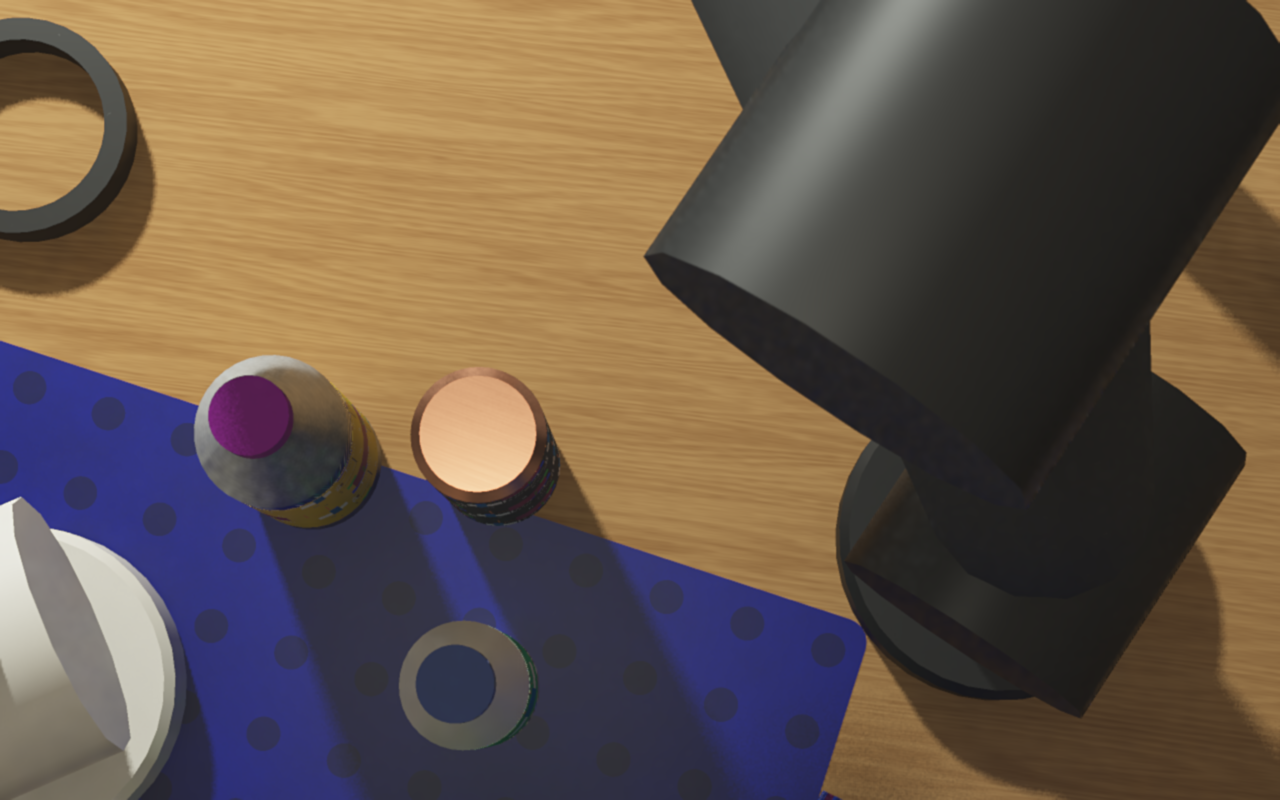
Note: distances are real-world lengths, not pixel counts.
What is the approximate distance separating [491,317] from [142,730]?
0.232m

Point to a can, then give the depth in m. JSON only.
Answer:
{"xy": [486, 445], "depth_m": 1.035}

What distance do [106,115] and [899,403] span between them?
0.661m

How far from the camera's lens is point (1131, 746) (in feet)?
3.777

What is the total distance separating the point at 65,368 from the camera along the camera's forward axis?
1.176 metres

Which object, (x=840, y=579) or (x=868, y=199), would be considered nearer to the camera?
(x=868, y=199)

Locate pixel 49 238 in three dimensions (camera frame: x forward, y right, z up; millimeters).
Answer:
(1180, -260, 71)

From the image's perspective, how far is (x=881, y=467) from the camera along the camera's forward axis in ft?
3.712

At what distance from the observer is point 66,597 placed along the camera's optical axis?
1.018 meters

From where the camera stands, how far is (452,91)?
3.899 feet

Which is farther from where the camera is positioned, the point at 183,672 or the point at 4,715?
the point at 183,672

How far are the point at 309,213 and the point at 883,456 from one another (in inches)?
10.83

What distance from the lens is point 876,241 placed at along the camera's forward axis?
56.5 centimetres

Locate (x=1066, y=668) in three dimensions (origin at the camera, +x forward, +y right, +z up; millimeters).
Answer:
(954, 152, -96)

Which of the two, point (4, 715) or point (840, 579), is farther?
point (840, 579)

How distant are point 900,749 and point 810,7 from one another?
0.589 m

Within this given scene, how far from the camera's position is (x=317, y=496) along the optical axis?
3.462 feet

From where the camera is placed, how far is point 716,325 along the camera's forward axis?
2.118 ft
